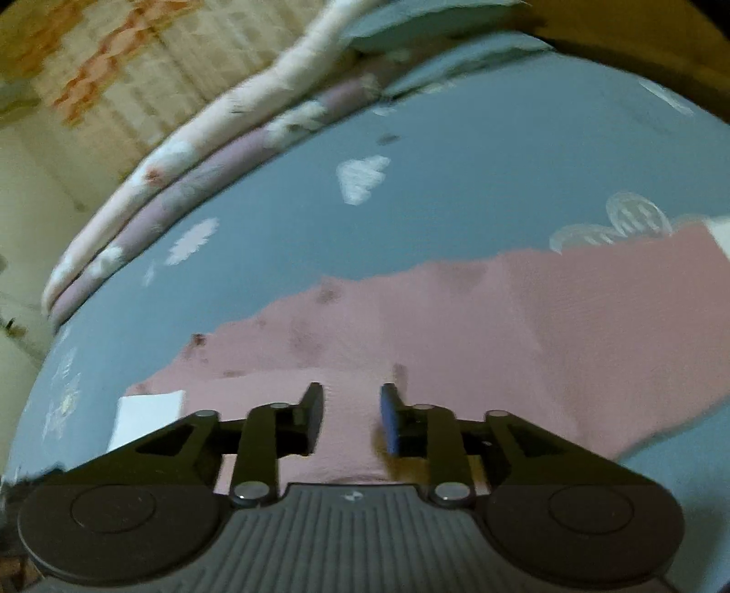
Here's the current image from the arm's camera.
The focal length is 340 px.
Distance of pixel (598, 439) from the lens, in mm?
125 mm.
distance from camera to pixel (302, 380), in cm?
24.4 cm.
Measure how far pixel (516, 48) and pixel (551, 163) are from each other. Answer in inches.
20.0 in.
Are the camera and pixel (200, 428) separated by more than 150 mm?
No.
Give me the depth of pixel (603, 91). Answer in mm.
318 mm.
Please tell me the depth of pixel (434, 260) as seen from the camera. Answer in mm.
273 mm.
